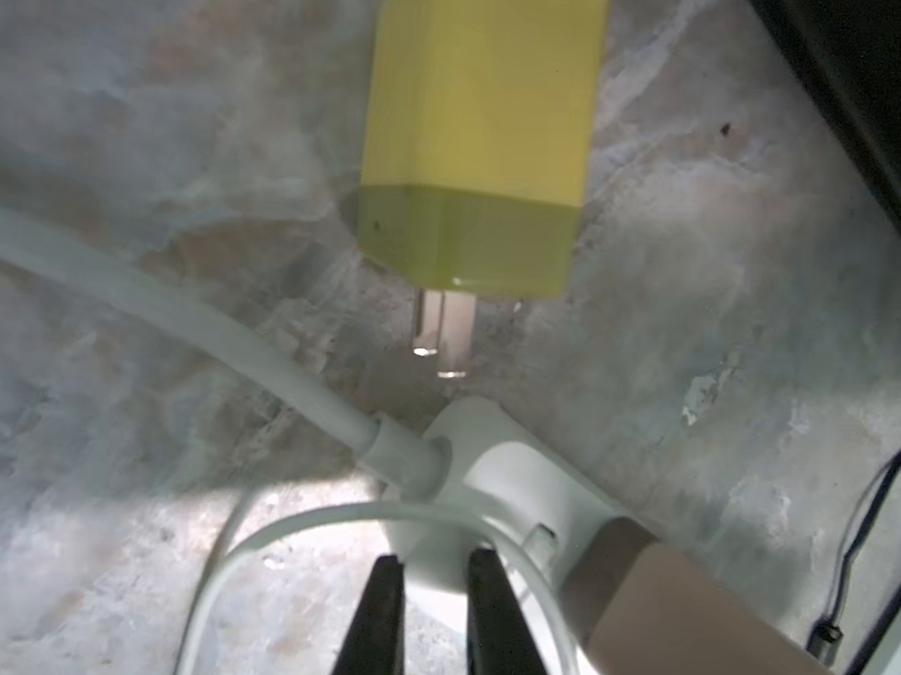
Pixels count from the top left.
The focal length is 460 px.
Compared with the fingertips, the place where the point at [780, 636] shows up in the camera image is lower.
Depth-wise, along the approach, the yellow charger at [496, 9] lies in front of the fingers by 0.7 cm.
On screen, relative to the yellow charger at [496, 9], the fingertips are lower.
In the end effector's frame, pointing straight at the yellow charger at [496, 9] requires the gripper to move up.
